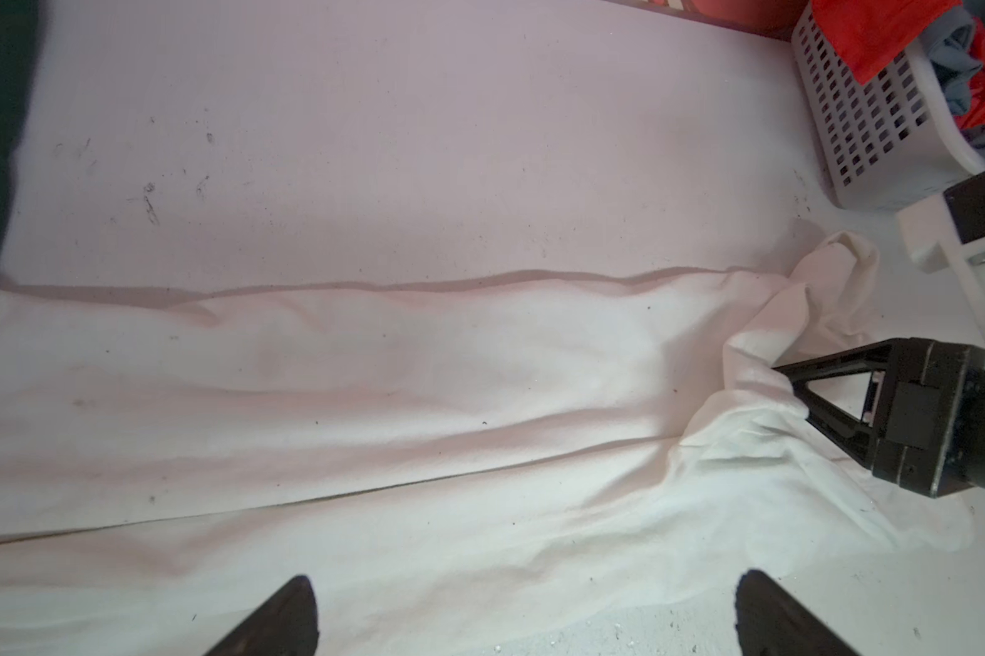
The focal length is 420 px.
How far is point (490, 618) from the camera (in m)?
0.231
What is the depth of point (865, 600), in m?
0.305
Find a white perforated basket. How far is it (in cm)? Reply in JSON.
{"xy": [899, 152], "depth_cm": 32.2}
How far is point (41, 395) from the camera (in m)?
0.198
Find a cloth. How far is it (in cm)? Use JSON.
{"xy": [519, 457], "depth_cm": 25.6}
